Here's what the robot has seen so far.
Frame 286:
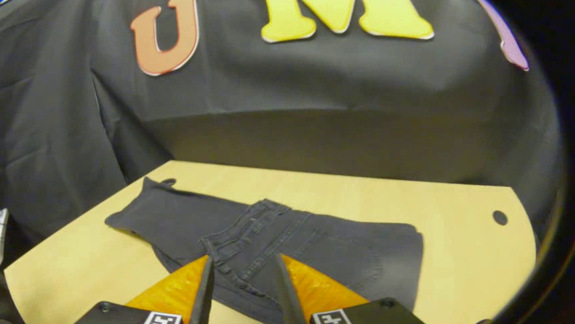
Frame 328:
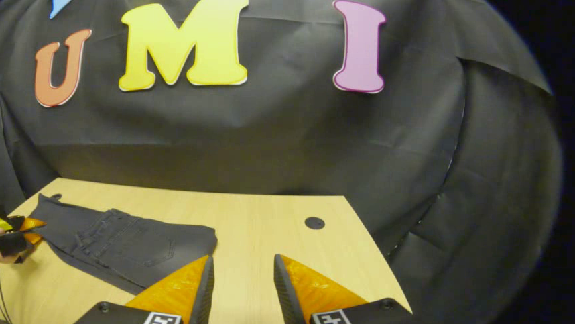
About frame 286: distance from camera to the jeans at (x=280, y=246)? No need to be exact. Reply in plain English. It's 31 centimeters away.
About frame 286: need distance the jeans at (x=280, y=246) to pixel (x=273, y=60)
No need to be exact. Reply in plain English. About 46 centimeters, straight-line.
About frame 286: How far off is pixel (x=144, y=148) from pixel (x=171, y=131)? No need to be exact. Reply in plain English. Around 28 centimeters.
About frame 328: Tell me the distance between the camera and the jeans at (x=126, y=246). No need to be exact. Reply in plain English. Approximately 34 centimeters.
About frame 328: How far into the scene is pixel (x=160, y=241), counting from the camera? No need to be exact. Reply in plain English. Around 39 centimeters.
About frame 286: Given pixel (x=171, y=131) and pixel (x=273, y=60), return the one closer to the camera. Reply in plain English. Pixel (x=273, y=60) sits closer.
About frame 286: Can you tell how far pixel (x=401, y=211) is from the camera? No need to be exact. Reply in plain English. Close to 42 centimeters.
